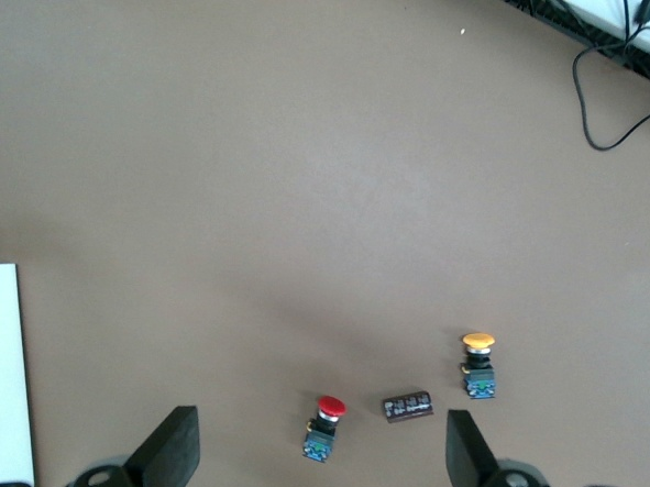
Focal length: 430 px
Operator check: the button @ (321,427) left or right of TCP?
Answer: Left.
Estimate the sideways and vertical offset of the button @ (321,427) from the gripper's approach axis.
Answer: Left by 3 centimetres, down by 20 centimetres.
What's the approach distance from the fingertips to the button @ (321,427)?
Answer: 37 centimetres.
